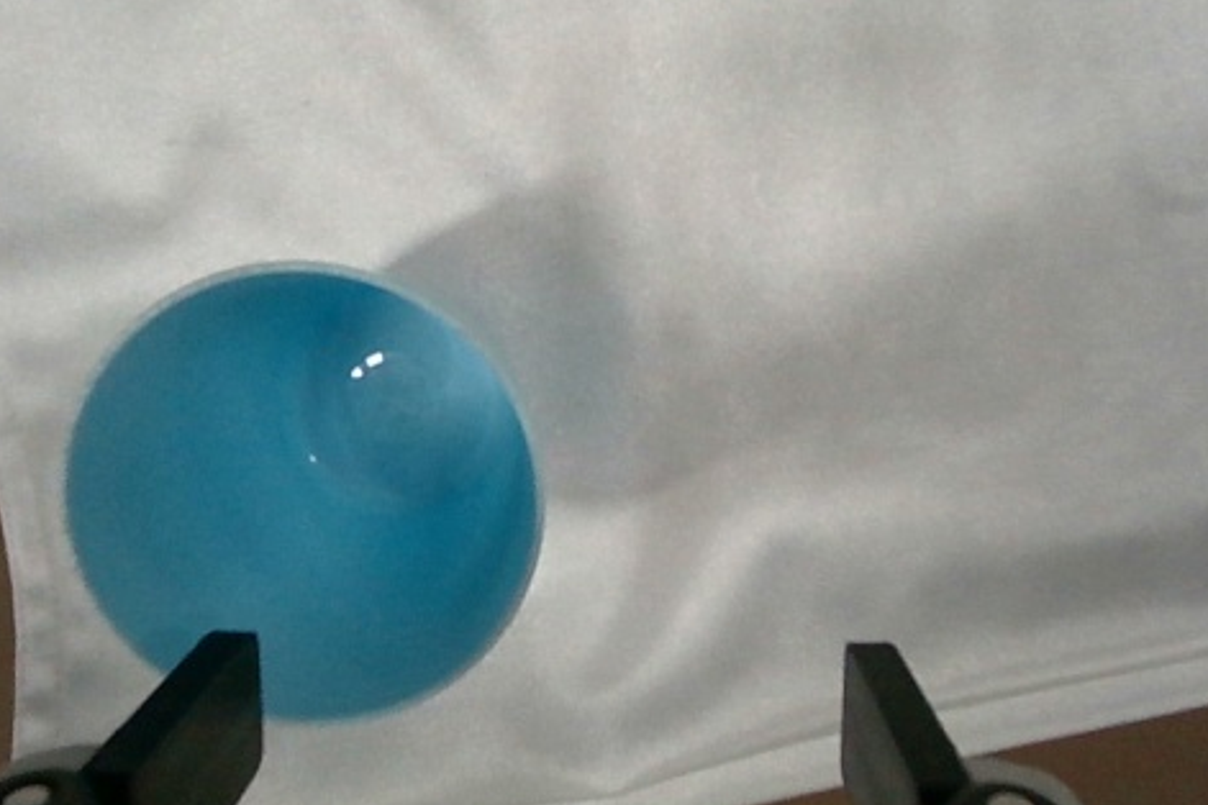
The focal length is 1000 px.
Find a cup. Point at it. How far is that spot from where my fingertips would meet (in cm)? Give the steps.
Where the fingertips would meet: at (553, 686), depth ~ 16.4 cm
Cup: at (301, 490), depth ~ 22.8 cm
Ahead = object depth - fingertip depth = 22.8 - 16.4 = 6.4 cm
Right of the fingertips ~ -6.2 cm
Down from the fingertips ~ -2.1 cm
Distance = sqrt(ahead**2 + right**2 + down**2) = sqrt(6.4**2 + (-6.2)**2 + (-2.1)**2) = 9.2 cm
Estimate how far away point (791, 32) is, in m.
0.232
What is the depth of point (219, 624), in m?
0.173
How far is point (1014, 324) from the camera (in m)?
0.239
